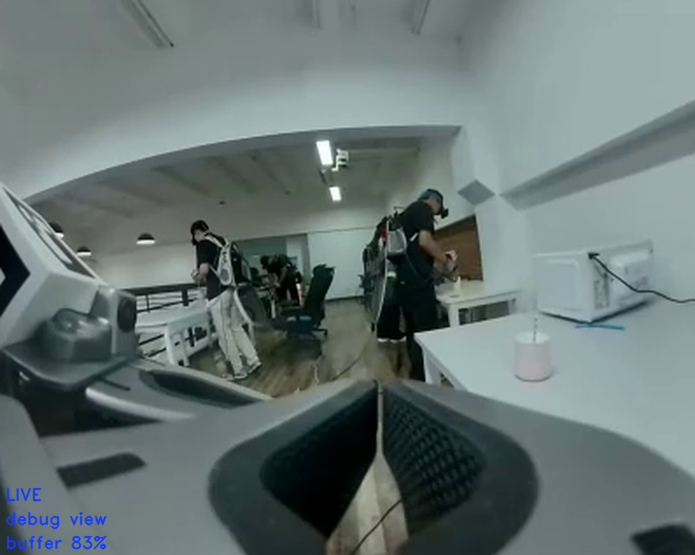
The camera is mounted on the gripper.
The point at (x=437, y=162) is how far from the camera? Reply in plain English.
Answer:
Around 10.2 ft.
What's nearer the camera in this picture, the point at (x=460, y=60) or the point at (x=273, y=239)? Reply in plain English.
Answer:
the point at (x=460, y=60)
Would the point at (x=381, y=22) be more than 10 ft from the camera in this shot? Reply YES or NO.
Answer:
NO
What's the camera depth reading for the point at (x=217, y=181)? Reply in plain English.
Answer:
It's roughly 16.5 ft from the lens.
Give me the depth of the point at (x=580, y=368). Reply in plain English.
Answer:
I'd say 1.5 ft.
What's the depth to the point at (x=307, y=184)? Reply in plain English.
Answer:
I'd say 16.7 ft.
